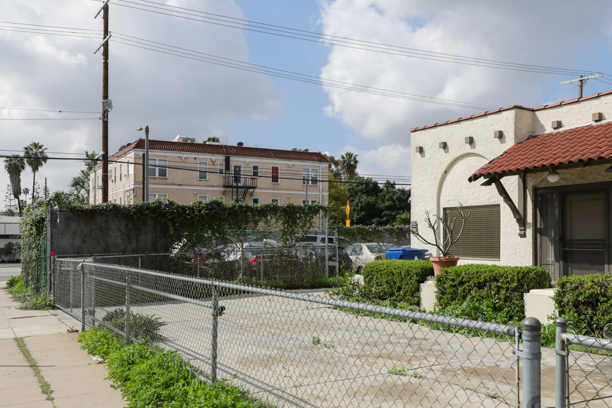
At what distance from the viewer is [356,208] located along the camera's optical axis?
56.9 meters

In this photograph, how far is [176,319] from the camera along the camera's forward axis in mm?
7480

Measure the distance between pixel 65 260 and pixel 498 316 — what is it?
8863 mm

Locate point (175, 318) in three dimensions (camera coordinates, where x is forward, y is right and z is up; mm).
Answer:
(7553, -1795, -1570)

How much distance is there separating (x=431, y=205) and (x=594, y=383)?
8451mm

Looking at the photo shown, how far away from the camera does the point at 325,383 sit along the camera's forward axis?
597cm

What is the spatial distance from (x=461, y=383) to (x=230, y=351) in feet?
10.2

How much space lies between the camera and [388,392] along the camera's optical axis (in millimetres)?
5688

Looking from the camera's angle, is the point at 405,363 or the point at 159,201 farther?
the point at 159,201

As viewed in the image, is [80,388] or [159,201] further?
[159,201]

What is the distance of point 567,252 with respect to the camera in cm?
1112

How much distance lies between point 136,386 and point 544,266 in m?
8.85

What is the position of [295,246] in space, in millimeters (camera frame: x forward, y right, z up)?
(18227, -358, -1399)

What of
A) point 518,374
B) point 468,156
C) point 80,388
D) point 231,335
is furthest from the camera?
point 468,156

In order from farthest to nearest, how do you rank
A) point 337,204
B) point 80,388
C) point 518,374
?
point 337,204 > point 80,388 > point 518,374

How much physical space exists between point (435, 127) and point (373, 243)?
1144 centimetres

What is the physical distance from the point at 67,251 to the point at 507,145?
37.4 ft

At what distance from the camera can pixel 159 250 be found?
16.2 m

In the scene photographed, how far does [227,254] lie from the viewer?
16824 millimetres

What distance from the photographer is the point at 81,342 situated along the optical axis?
861 cm

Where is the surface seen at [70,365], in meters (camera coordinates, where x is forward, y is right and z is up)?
(7.15, -3.08, -2.12)

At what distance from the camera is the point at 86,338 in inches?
332

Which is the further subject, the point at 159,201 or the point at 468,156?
the point at 159,201
